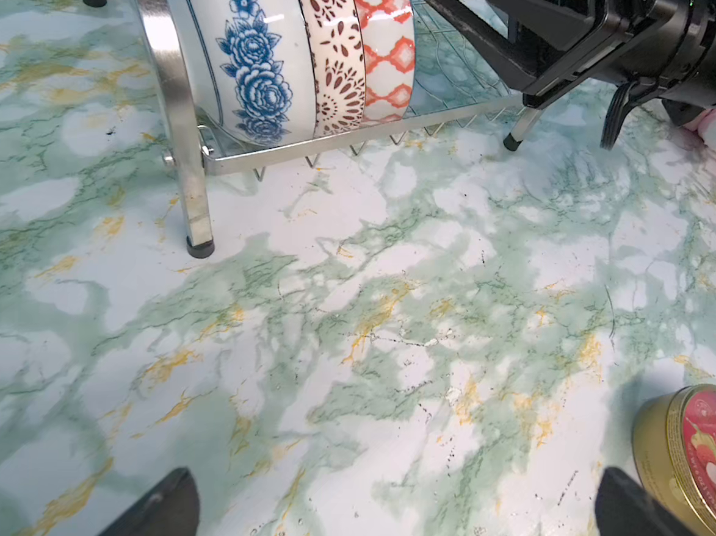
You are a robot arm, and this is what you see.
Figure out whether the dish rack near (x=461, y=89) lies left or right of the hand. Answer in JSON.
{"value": "right"}
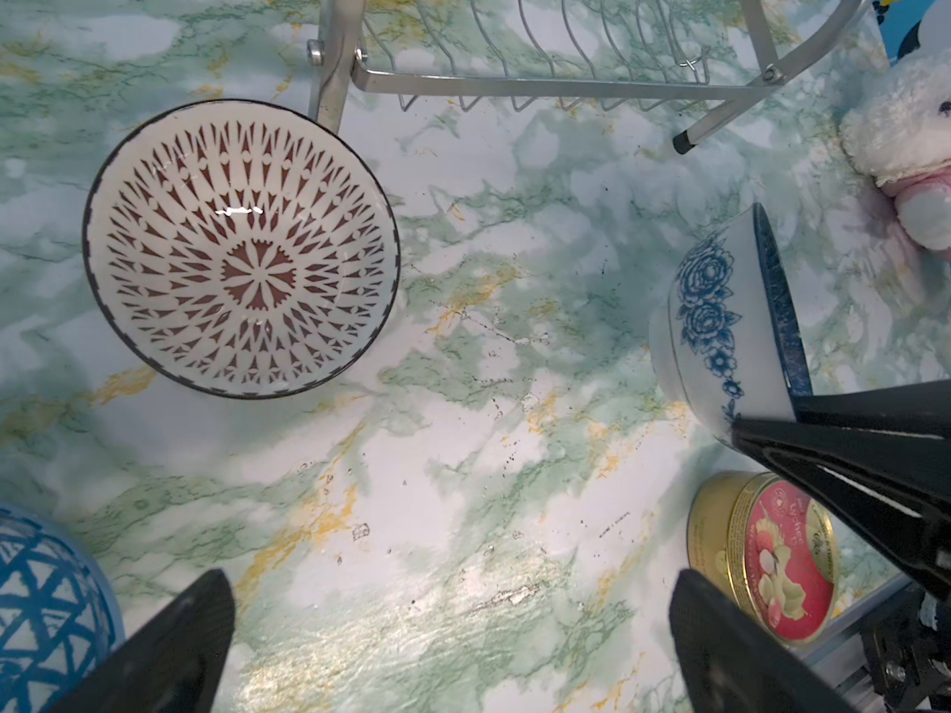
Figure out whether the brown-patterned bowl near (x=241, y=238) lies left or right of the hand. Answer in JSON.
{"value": "left"}
